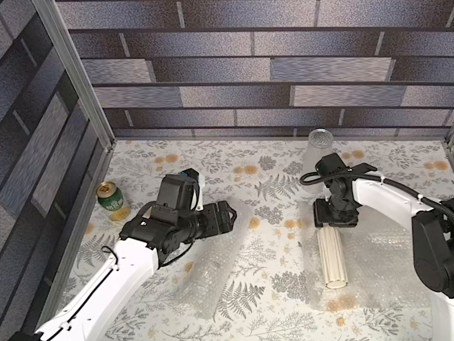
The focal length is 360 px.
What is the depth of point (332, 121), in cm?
122.7
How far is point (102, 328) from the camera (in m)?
0.467
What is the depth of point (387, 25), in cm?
97.1
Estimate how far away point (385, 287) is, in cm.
89.9
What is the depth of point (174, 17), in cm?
95.0
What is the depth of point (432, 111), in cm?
120.2
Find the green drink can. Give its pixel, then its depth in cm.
(110, 196), 95.5 cm
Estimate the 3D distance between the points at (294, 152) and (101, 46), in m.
0.654
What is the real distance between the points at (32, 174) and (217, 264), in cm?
49.7
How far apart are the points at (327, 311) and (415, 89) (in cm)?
72.4
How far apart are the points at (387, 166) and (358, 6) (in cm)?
49.1
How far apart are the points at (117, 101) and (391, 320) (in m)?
1.008
